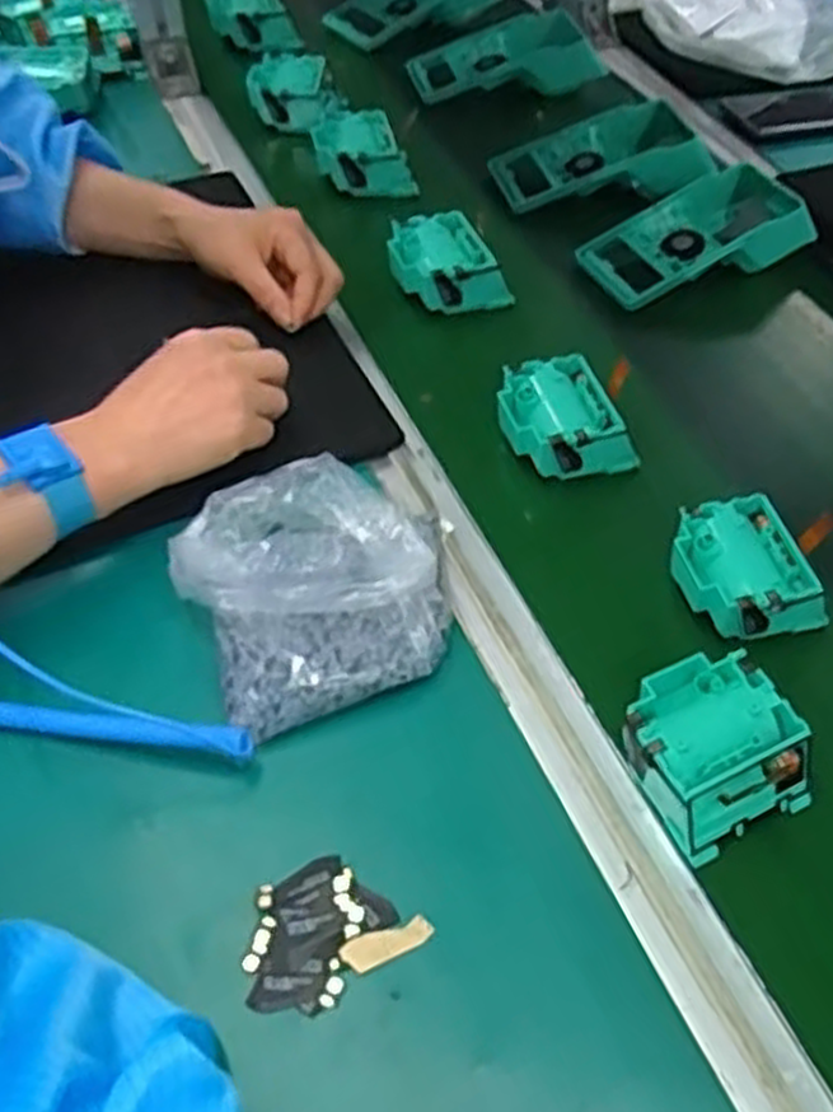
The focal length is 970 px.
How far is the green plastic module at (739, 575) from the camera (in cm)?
54.7
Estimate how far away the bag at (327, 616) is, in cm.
49.9
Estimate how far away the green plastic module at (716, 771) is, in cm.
46.4
